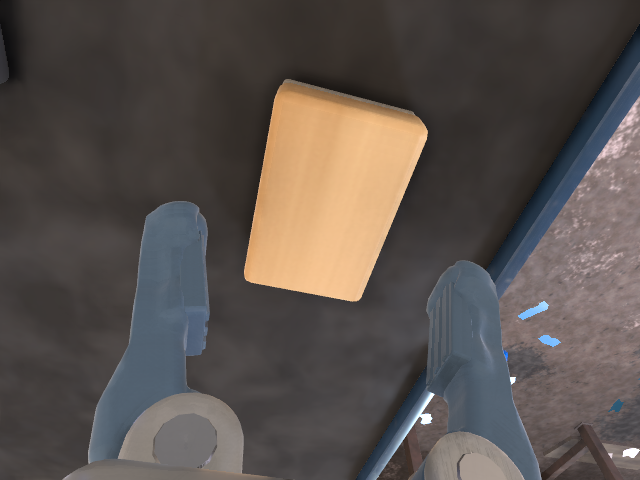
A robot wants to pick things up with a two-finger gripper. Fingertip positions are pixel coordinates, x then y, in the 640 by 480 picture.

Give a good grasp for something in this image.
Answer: [[235, 172], [408, 211]]

